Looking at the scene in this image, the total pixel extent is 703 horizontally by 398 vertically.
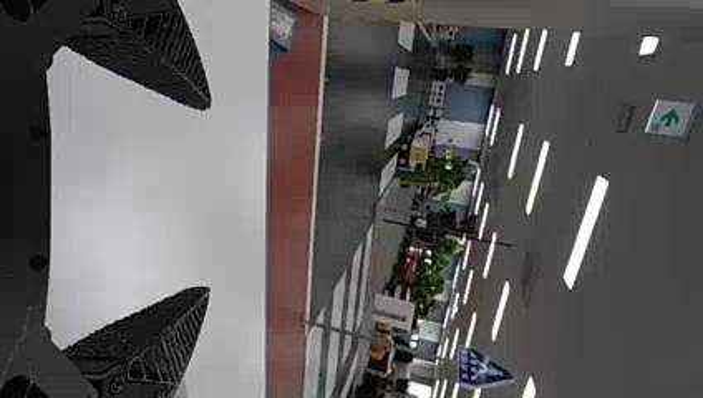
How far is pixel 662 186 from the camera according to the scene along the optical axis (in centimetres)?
279.1

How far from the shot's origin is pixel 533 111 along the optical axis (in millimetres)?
7229

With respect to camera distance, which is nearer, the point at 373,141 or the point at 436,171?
the point at 373,141

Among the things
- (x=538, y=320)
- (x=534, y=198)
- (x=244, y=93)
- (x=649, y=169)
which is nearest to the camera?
(x=244, y=93)

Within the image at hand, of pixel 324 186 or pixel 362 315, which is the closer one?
pixel 324 186

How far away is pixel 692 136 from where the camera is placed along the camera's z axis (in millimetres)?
2503

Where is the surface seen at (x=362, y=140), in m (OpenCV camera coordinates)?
(0.140, -0.766, 4.793)

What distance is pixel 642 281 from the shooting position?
9.447 feet

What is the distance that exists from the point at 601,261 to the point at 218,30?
13.816 ft

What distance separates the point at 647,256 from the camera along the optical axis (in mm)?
2858

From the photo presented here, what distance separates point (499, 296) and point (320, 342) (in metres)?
4.356

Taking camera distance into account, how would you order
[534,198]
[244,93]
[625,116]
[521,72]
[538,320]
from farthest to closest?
1. [521,72]
2. [534,198]
3. [538,320]
4. [625,116]
5. [244,93]

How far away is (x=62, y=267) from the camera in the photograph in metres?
0.279

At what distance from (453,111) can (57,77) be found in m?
12.979

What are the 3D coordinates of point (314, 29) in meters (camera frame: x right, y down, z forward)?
(-0.285, -1.279, 2.711)

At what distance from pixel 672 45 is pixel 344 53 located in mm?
2789

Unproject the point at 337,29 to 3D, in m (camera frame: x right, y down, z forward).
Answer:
(-0.128, -1.505, 3.191)

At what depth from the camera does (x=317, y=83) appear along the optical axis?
9.643ft

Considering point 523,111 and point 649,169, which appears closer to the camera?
point 649,169

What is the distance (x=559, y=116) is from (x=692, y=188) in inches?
135.90

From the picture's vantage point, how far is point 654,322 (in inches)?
105.66

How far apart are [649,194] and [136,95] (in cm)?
374.8

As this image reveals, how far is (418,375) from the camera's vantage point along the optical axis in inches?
409.54
